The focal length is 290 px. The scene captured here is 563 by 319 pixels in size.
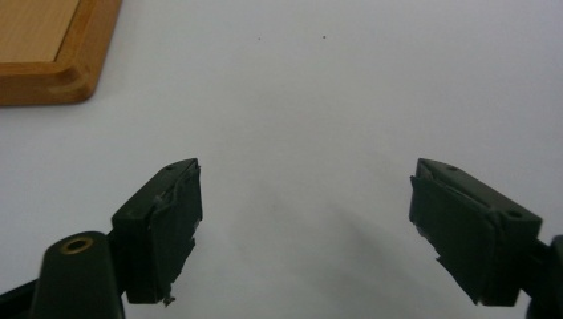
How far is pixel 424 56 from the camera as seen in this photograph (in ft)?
0.616

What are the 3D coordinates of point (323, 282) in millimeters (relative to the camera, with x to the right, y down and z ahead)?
(17, 49, 114)

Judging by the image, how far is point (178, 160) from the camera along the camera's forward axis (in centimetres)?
13.8

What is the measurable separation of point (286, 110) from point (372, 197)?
0.063m

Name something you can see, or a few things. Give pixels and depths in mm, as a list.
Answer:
- board [51,53]: 137 mm

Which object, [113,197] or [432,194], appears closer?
[432,194]

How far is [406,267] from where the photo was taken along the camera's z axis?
11.9 cm

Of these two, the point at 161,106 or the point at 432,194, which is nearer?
the point at 432,194

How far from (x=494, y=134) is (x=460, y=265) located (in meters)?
0.120

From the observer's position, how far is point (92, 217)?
12.1 centimetres

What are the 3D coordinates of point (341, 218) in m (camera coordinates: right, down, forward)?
(0.027, 0.026, 0.128)

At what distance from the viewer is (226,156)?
5.52 inches

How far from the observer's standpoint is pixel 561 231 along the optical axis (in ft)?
0.435

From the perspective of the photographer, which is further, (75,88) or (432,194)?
(75,88)

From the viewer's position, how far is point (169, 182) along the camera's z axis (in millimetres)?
74

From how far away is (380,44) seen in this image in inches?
7.50

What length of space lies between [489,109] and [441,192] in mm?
125

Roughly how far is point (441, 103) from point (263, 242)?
5.12 inches
